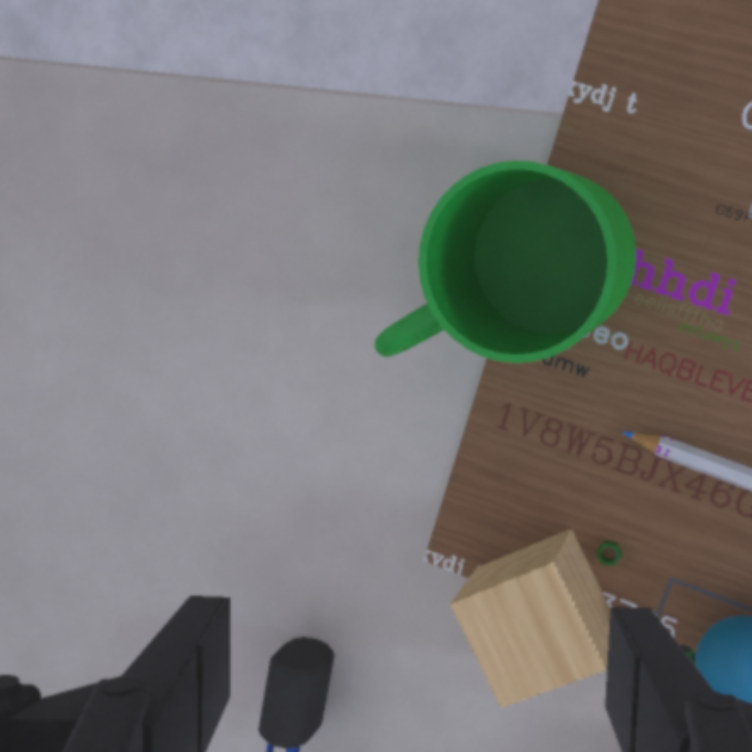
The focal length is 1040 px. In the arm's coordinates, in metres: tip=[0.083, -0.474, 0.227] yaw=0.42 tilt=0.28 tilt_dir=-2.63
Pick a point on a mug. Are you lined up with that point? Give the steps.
Mug: pixel (518, 264)
Spot straight below the gripper: (605, 395)
Offset right in the image: about -0.039 m
Offset up in the image: about 0.055 m
Image right, in the arm's axes = (cos(yaw), sin(yaw)) = (cos(0.42), sin(0.42)) = (0.913, 0.408)
Image up, in the arm's axes = (-sin(yaw), cos(yaw)) = (-0.408, 0.913)
Move = offset right * image right + offset up * image up = -0.039 * (0.913, 0.408) + 0.055 * (-0.408, 0.913) = (-0.058, 0.034) m
New position = tip + move = (0.083, -0.474) + (-0.058, 0.034) = (0.025, -0.440) m
Distance to move = sqrt((-0.058)^2 + 0.034^2) = 0.067 m
Lined up (within 0.02 m)? 0.067 >= 0.02, so no
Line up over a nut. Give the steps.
Nut: pixel (606, 560)
Spot straight below the gripper: (605, 395)
Offset right in the image: about 0.005 m
Offset up in the image: about -0.071 m
Image right, in the arm's axes = (cos(yaw), sin(yaw)) = (cos(0.42), sin(0.42)) = (0.913, 0.408)
Image up, in the arm's axes = (-sin(yaw), cos(yaw)) = (-0.408, 0.913)
Move = offset right * image right + offset up * image up = 0.005 * (0.913, 0.408) + (-0.071) * (-0.408, 0.913) = (0.034, -0.063) m
New position = tip + move = (0.083, -0.474) + (0.034, -0.063) = (0.117, -0.537) m
Distance to move = sqrt(0.034^2 + (-0.063)^2) = 0.072 m
Already lined up (within 0.02 m)? 0.072 >= 0.02, so no
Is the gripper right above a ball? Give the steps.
Ball: pixel (747, 661)
Spot straight below the gripper: (605, 395)
Offset right in the image: about 0.066 m
Offset up in the image: about -0.095 m
Image right, in the arm's axes = (cos(yaw), sin(yaw)) = (cos(0.42), sin(0.42)) = (0.913, 0.408)
Image up, in the arm's axes = (-sin(yaw), cos(yaw)) = (-0.408, 0.913)
Move = offset right * image right + offset up * image up = 0.066 * (0.913, 0.408) + (-0.095) * (-0.408, 0.913) = (0.099, -0.060) m
New position = tip + move = (0.083, -0.474) + (0.099, -0.060) = (0.182, -0.534) m
Distance to move = sqrt(0.099^2 + (-0.060)^2) = 0.116 m
Lined up (within 0.02 m)? 0.116 >= 0.02, so no
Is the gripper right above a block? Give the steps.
Block: pixel (536, 618)
Spot straight below the gripper: (605, 395)
Offset right in the image: about -0.017 m
Offset up in the image: about -0.084 m
Image right, in the arm's axes = (cos(yaw), sin(yaw)) = (cos(0.42), sin(0.42)) = (0.913, 0.408)
Image up, in the arm's axes = (-sin(yaw), cos(yaw)) = (-0.408, 0.913)
Move = offset right * image right + offset up * image up = -0.017 * (0.913, 0.408) + (-0.084) * (-0.408, 0.913) = (0.019, -0.084) m
New position = tip + move = (0.083, -0.474) + (0.019, -0.084) = (0.102, -0.558) m
Distance to move = sqrt(0.019^2 + (-0.084)^2) = 0.086 m
Lined up (within 0.02 m)? 0.086 >= 0.02, so no
